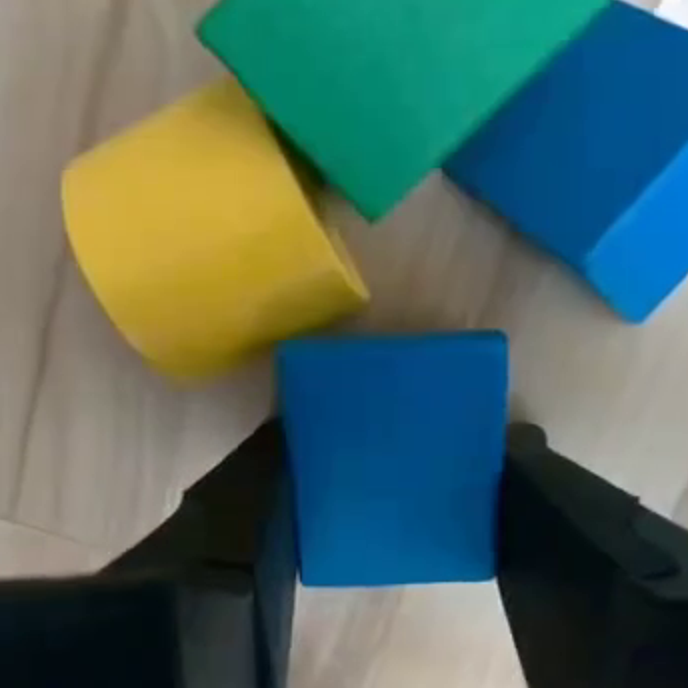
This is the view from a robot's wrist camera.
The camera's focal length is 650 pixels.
the yellow block near (x=221, y=275) - width: 2.9 cm
